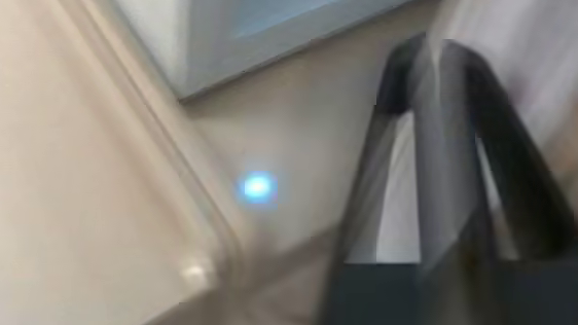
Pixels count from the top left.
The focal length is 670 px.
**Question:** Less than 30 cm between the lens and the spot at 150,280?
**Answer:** No

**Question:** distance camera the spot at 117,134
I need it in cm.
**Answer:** 41.8 cm from the camera.

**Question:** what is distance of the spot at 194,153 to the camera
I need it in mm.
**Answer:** The camera is 391 mm from the spot at 194,153.

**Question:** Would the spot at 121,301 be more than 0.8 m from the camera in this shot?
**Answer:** No

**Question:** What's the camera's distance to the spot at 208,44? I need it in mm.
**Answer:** It's 386 mm away.

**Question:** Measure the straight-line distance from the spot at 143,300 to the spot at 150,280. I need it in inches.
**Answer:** Roughly 0.5 in.

